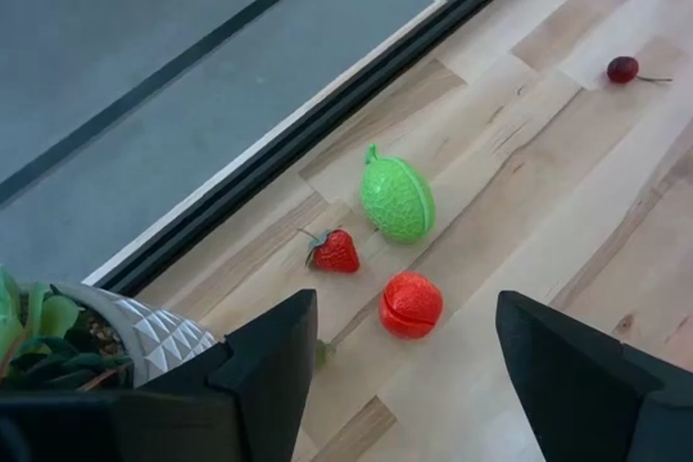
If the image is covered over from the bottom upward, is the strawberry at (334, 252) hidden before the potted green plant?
No.

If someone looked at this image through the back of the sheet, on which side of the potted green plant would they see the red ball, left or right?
Left.

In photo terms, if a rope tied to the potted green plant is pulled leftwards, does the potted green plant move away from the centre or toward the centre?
Away from the centre.

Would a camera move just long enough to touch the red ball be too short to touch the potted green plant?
No.

